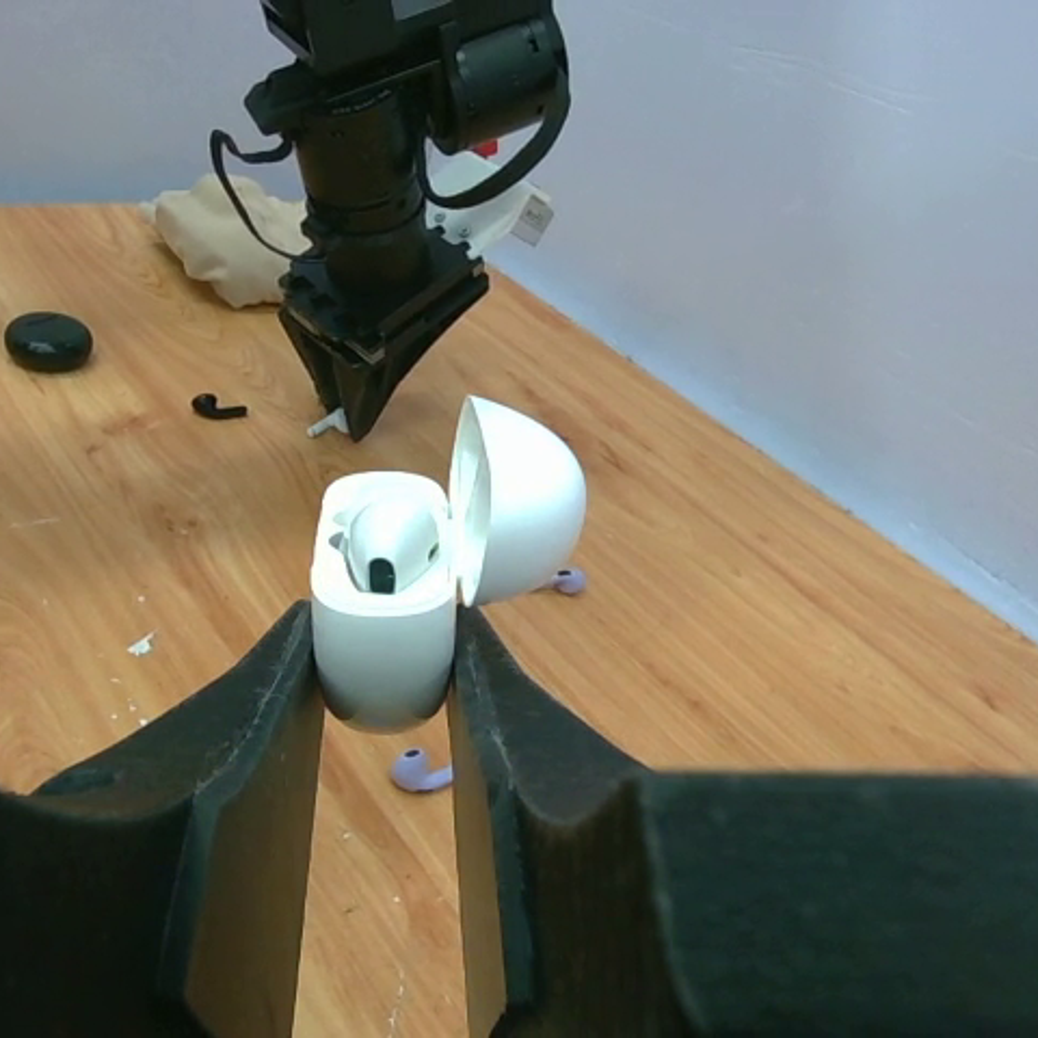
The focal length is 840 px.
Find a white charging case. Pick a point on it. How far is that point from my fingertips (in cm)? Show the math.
Where the fingertips would meet: at (387, 624), depth ≈ 14.9 cm
White charging case: at (509, 517), depth ≈ 11.1 cm
Ahead = object depth - fingertip depth = 11.1 - 14.9 = -3.8 cm
Right of the fingertips ≈ 1.8 cm
Down from the fingertips ≈ -1.9 cm
Total distance = √(ahead² + right² + down²) = √((-3.8)² + 1.8² + (-1.9)²) = 4.6 cm
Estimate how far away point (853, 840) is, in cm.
3.3
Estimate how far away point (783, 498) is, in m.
0.588
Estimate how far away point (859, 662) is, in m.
0.463
